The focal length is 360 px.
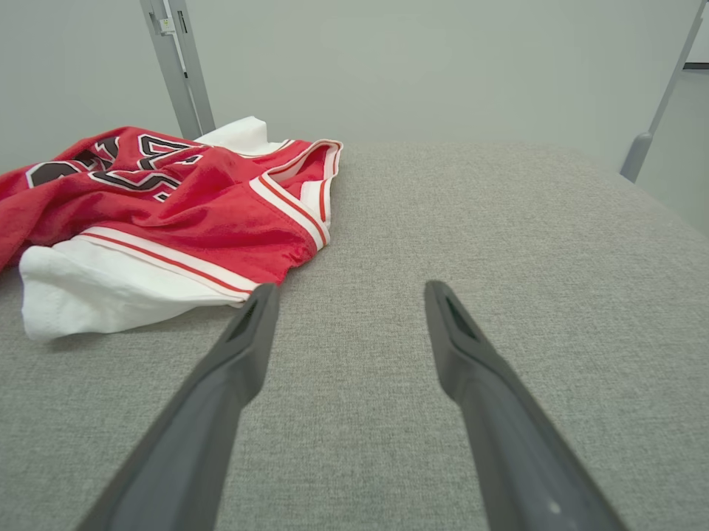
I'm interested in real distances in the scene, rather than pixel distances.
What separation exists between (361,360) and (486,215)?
0.587 feet

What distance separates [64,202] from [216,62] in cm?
56.6

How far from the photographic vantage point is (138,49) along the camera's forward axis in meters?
0.659

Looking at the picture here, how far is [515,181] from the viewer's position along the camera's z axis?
36.2cm

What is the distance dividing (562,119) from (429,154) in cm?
56.9

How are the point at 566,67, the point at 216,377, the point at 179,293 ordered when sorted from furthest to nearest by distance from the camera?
the point at 566,67 → the point at 179,293 → the point at 216,377

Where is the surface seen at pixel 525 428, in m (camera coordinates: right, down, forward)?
(0.030, 0.029, 0.065)

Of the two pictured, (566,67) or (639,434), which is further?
(566,67)

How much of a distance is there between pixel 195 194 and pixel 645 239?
349 millimetres

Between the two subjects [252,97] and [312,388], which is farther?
[252,97]

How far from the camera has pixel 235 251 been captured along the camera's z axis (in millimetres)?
243

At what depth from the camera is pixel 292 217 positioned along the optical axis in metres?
0.249

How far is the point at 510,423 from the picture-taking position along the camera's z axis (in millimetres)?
67

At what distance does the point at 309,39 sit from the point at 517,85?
431 millimetres

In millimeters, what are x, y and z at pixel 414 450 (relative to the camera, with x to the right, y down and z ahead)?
(27, 85, 168)

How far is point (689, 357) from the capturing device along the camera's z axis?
0.677 feet

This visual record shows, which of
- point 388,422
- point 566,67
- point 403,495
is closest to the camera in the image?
point 403,495

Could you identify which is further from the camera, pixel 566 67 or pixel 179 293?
pixel 566 67

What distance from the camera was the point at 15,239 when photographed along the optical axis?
223mm

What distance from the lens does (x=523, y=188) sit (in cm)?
34.9

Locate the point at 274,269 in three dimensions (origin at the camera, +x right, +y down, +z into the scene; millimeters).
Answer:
(-52, 3, 232)

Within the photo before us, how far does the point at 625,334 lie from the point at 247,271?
9.06 inches

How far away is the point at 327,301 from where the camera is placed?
230mm
